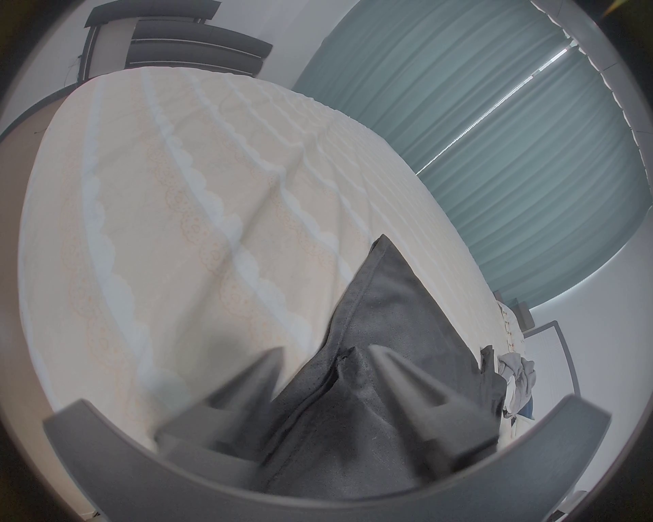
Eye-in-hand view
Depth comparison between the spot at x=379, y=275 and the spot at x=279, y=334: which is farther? the spot at x=379, y=275
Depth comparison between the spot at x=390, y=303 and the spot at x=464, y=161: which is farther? the spot at x=464, y=161
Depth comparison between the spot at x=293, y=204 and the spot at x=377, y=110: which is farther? the spot at x=377, y=110
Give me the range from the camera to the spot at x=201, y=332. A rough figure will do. 7 cm
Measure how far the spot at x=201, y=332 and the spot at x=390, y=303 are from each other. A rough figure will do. 16 cm
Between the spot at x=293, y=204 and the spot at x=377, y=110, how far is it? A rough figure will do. 171 cm
